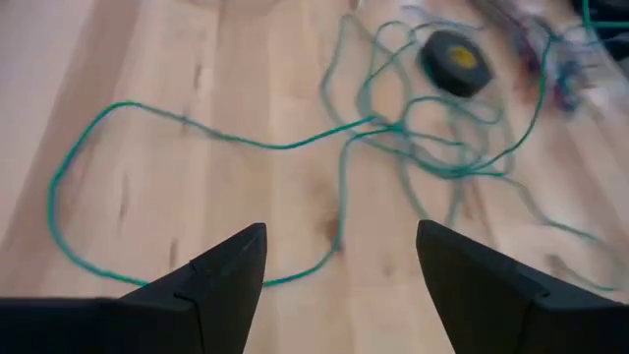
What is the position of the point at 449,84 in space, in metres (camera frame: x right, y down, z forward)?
(0.131, -0.094, 0.312)

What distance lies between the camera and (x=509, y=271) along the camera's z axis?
0.068 m

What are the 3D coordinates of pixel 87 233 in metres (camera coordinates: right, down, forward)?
(-0.121, 0.028, 0.166)

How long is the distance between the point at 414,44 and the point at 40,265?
360 millimetres

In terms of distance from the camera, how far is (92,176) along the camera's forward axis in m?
0.179

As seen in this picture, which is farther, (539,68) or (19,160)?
(539,68)

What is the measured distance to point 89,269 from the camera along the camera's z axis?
159 mm

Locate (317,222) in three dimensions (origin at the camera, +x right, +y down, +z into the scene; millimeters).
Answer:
(1, 28, 211)

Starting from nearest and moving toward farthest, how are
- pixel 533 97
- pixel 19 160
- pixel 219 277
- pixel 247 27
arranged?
pixel 219 277 → pixel 19 160 → pixel 247 27 → pixel 533 97

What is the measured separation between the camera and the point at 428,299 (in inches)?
8.30

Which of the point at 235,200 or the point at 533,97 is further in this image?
the point at 533,97

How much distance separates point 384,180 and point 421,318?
9.9cm

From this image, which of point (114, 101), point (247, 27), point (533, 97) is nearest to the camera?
point (114, 101)

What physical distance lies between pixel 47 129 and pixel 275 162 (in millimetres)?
135

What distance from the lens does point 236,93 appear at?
0.238 m

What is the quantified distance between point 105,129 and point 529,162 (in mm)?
362

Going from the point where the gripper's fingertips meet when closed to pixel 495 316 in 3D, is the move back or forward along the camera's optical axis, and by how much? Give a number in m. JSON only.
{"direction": "back", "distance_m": 0.043}

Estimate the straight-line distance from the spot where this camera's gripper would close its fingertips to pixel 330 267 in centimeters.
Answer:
9.7

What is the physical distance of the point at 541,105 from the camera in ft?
1.213

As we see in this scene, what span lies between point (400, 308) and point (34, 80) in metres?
0.268

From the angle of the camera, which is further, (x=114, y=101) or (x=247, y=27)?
(x=247, y=27)

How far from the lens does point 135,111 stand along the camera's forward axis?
0.675 ft

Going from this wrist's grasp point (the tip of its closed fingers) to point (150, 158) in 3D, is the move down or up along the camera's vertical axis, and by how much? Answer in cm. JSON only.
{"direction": "up", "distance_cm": 3.2}

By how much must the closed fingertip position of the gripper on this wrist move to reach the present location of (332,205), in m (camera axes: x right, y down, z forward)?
(0.001, -0.002, 0.112)

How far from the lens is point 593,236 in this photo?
0.960 ft

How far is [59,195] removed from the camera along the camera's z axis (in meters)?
0.170

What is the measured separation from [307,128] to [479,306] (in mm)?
191
